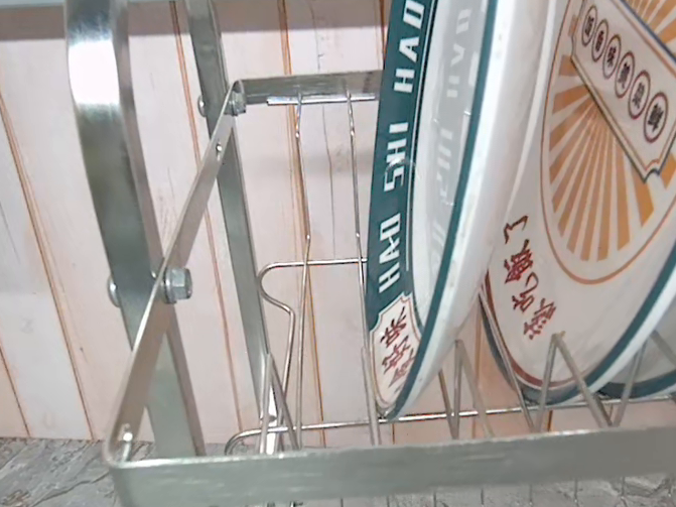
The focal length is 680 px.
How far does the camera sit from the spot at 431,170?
roughly 27.4 centimetres
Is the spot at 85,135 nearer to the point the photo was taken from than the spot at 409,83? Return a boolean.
true
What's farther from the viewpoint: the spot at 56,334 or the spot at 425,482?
the spot at 56,334
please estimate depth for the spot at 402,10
roughly 29.9 centimetres
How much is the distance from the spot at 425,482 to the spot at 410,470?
roughly 0.4 centimetres
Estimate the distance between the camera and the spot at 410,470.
roughly 12.3 centimetres
